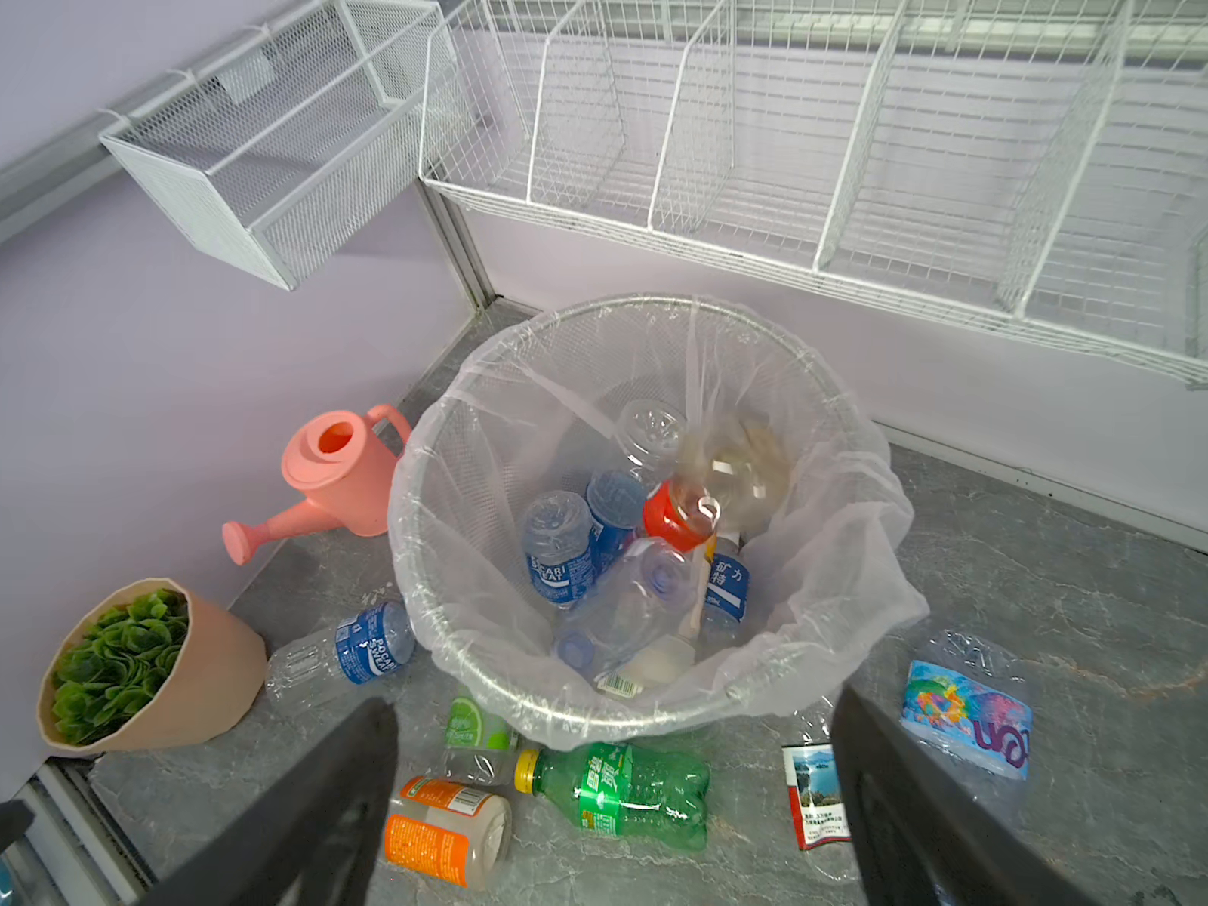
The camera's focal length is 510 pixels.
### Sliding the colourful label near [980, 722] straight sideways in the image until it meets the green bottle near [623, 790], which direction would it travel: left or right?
left

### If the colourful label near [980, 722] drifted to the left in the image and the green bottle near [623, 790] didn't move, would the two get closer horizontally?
yes

